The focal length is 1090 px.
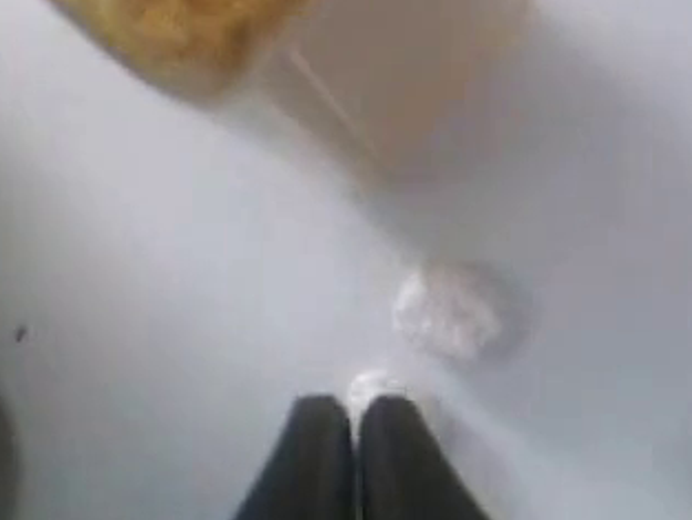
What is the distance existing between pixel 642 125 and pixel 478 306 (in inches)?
1.77

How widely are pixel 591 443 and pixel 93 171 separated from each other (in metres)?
0.107

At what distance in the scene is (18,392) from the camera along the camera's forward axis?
0.211 meters

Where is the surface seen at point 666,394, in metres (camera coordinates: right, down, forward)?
(0.057, 0.024, 0.198)

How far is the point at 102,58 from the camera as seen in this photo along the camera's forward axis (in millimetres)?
213

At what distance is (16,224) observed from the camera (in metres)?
0.213

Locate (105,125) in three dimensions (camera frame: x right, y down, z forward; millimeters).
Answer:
(-47, -27, 213)

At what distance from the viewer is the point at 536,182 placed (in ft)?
0.665

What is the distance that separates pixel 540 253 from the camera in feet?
0.663

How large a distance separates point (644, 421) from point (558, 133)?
54mm

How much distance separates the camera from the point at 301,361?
8.10 inches

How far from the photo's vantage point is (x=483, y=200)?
20.4 centimetres

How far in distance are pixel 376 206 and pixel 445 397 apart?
0.123 feet

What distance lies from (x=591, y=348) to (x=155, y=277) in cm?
8.3

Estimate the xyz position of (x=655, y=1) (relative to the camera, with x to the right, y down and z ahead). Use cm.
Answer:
(5.8, -4.8, 20.2)

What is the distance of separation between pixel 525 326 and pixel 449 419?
2.2cm

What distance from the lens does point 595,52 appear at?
0.666 feet

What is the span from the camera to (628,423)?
0.199 meters
